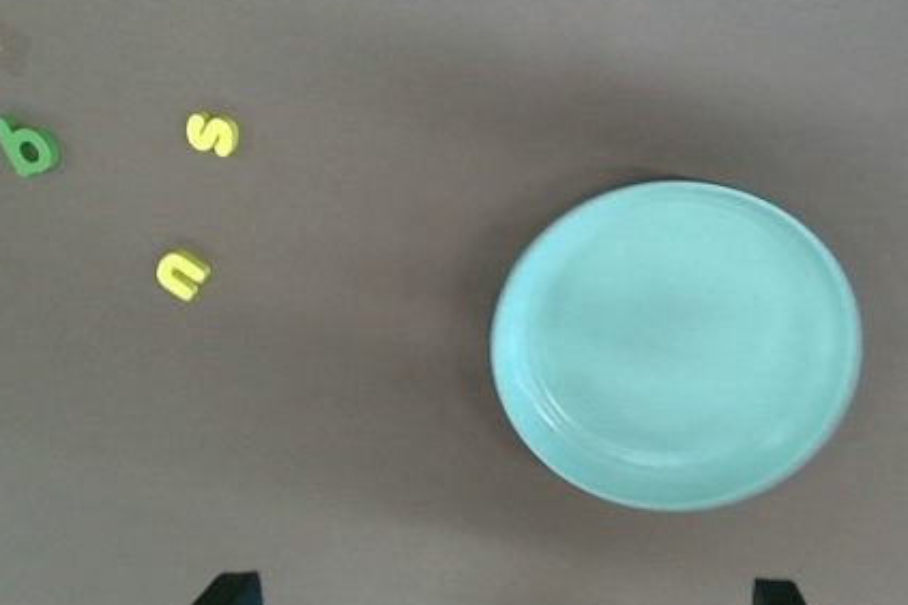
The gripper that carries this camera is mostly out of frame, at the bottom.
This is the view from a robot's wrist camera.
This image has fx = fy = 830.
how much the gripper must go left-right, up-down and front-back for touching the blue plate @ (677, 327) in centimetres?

7.4 cm right, 0.7 cm up and 31.0 cm forward

